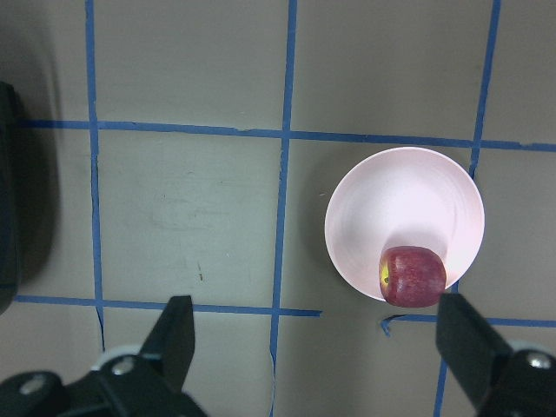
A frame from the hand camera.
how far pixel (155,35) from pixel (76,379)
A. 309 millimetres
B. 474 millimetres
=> B
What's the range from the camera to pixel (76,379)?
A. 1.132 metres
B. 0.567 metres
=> B
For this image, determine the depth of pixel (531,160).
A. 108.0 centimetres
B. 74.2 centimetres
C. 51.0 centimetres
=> C
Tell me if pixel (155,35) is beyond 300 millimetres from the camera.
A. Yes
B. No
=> A
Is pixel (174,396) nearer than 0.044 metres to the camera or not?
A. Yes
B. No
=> B
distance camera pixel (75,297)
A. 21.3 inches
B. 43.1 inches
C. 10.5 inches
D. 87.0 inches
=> A
